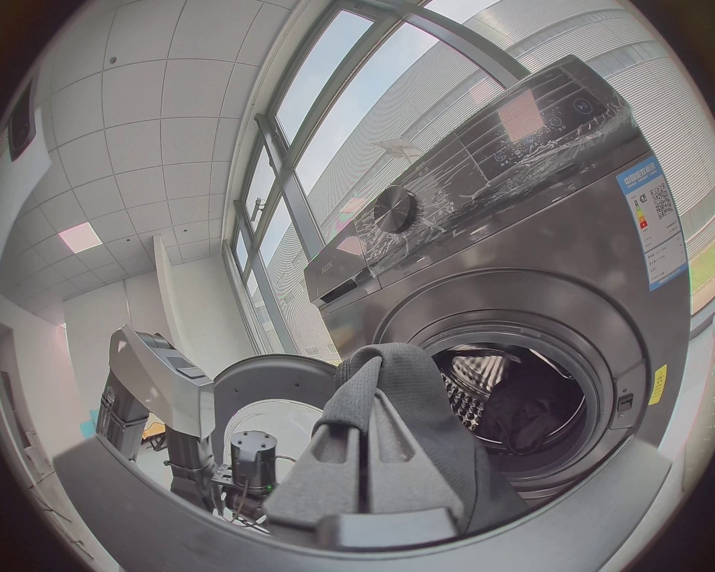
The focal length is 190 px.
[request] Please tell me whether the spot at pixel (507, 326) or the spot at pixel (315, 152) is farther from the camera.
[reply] the spot at pixel (315, 152)
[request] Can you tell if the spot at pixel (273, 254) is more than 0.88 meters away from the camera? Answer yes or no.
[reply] yes
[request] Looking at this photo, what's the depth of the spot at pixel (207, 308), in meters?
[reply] 2.92 meters
